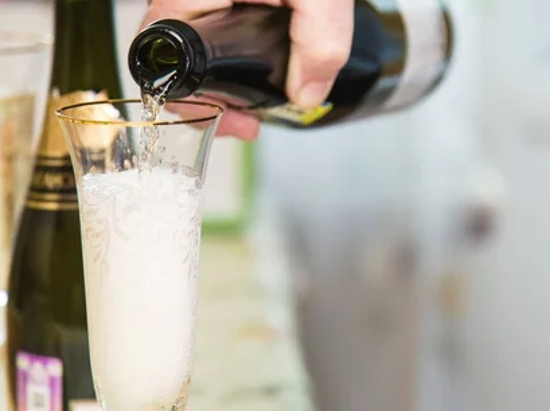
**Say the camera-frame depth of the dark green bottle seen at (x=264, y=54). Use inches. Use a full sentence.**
The range from the camera to the dark green bottle seen at (x=264, y=54) is 41.7 inches.

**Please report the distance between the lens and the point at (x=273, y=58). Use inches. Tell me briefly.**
The camera depth at the point at (x=273, y=58) is 42.0 inches.

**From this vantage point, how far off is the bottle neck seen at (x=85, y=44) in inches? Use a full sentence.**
The distance between the lens and the bottle neck seen at (x=85, y=44) is 44.4 inches.

